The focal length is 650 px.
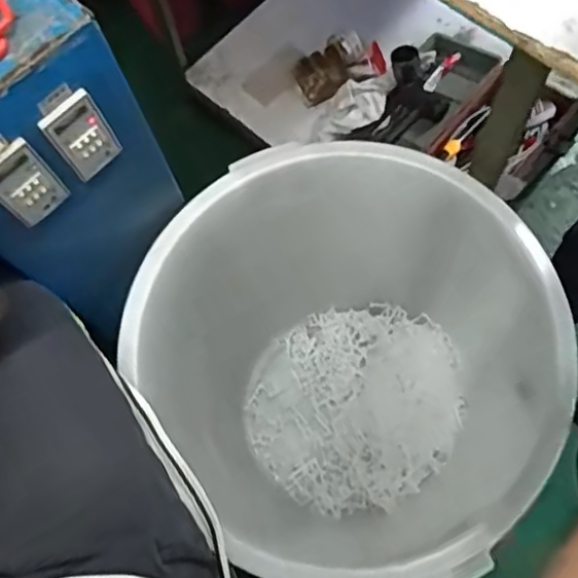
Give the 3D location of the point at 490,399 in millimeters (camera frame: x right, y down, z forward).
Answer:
(317, 174, 1014)

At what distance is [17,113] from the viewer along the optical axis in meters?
0.517

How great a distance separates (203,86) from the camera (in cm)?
133.9

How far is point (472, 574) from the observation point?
2.208ft

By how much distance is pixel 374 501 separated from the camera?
1128 mm

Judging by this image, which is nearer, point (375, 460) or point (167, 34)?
point (375, 460)

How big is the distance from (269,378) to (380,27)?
2.479 ft

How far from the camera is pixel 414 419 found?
1096 millimetres

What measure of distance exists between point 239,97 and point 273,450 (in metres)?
0.725

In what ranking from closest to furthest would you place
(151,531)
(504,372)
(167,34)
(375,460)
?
(151,531) < (504,372) < (375,460) < (167,34)

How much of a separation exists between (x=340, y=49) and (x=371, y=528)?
36.01 inches

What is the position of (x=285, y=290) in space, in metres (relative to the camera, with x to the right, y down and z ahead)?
(-0.006, 0.002, 1.149)

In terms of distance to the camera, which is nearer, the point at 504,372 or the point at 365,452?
the point at 504,372

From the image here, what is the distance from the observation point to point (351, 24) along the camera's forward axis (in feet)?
4.285

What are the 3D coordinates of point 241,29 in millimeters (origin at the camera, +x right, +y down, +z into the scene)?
(-102, -554, 1364)

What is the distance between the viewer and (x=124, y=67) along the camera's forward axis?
1414 mm

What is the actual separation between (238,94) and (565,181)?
28.73 inches

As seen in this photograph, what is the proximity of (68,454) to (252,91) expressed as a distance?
0.926m

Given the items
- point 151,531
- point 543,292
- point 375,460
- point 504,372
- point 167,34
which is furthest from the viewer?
point 167,34

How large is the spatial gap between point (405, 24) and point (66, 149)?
0.974 m

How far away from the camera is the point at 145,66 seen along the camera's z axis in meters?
1.420

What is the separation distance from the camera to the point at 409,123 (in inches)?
48.43

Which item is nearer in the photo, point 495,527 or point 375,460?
point 495,527
